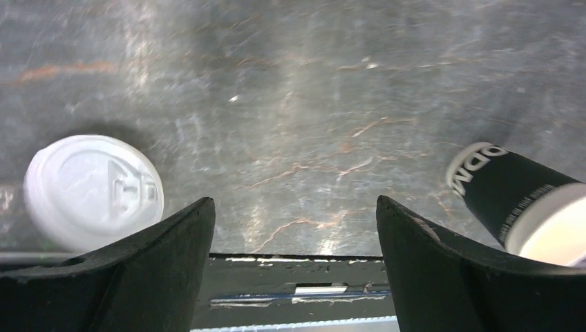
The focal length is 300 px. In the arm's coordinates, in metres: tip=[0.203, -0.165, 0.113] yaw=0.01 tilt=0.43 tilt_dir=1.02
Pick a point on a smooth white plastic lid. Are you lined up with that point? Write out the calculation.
Smooth white plastic lid: pixel (94, 197)
Going straight down, the gripper lands at: (262, 125)
Error right in the image ~ -0.136 m
Error up in the image ~ -0.047 m
Image right, in the arm's axes = (cos(yaw), sin(yaw)) = (cos(0.01), sin(0.01)) = (1.000, 0.010)
Image up, in the arm's axes = (-sin(yaw), cos(yaw)) = (-0.010, 1.000)
Move = error right * image right + error up * image up = -0.136 * (1.000, 0.010) + (-0.047) * (-0.010, 1.000) = (-0.136, -0.048) m
Goal = tip + move = (0.203, -0.165) + (-0.136, -0.048) = (0.067, -0.213) m
Length of the move = sqrt((-0.136)**2 + (-0.048)**2) = 0.144 m
Lined up (within 0.02 m)? 0.144 >= 0.02, so no
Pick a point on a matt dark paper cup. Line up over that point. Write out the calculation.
Matt dark paper cup: pixel (526, 200)
Going straight down, the gripper lands at: (262, 125)
Error right in the image ~ 0.190 m
Error up in the image ~ -0.047 m
Image right, in the arm's axes = (cos(yaw), sin(yaw)) = (cos(0.01), sin(0.01)) = (1.000, 0.010)
Image up, in the arm's axes = (-sin(yaw), cos(yaw)) = (-0.010, 1.000)
Move = error right * image right + error up * image up = 0.190 * (1.000, 0.010) + (-0.047) * (-0.010, 1.000) = (0.190, -0.045) m
Goal = tip + move = (0.203, -0.165) + (0.190, -0.045) = (0.393, -0.210) m
Length of the move = sqrt(0.190**2 + (-0.045)**2) = 0.195 m
Already lined up (within 0.02 m)? 0.195 >= 0.02, so no
